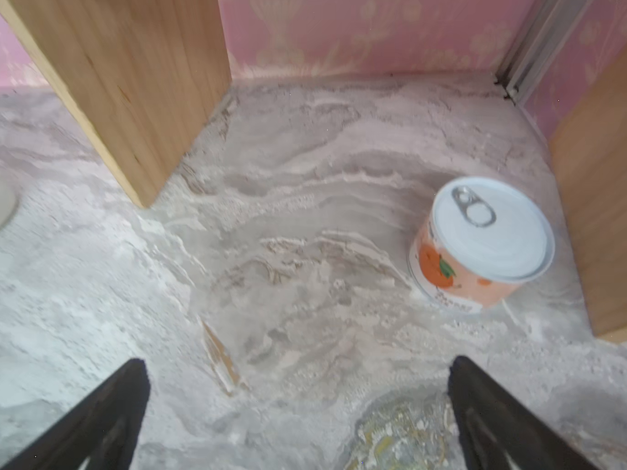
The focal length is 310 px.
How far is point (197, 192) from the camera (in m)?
0.303
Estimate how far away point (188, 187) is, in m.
0.307
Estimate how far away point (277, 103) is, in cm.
37.7
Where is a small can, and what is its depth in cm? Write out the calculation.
Location: (482, 246)
Opposite edges: (453, 309), (513, 188)
Size in pixels = sqrt((513 - 453)^2 + (309 - 188)^2) = 135 px
Real size ≈ 9.2 cm
Depth = focal length * real size / size in pixels = 310 * 9.2 / 135 = 21.1 cm
